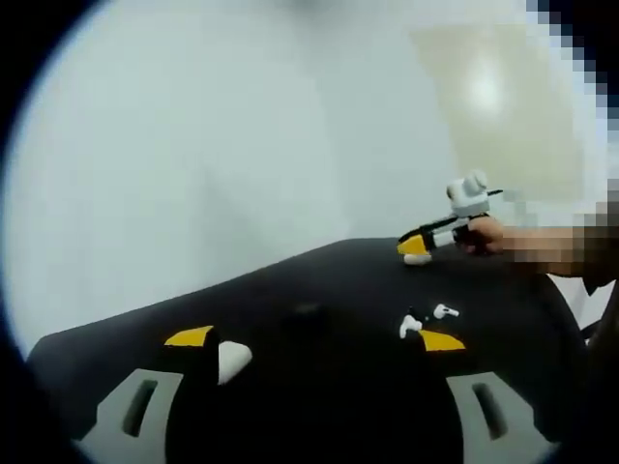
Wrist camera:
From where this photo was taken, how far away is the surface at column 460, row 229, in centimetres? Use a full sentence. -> The surface at column 460, row 229 sits 26.7 cm from the camera.
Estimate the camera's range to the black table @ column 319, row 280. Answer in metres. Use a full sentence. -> The estimated depth of the black table @ column 319, row 280 from the camera is 0.418 m.
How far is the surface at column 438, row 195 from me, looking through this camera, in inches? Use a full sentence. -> Looking through the camera, the surface at column 438, row 195 is about 25.1 in away.
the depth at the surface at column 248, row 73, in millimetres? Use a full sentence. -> Along the camera's viewing axis, the surface at column 248, row 73 is 505 mm out.
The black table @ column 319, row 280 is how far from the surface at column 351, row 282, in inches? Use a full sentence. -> The distance separating the surface at column 351, row 282 and the black table @ column 319, row 280 is roughly 2.8 in.
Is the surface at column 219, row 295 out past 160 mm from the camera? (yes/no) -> yes
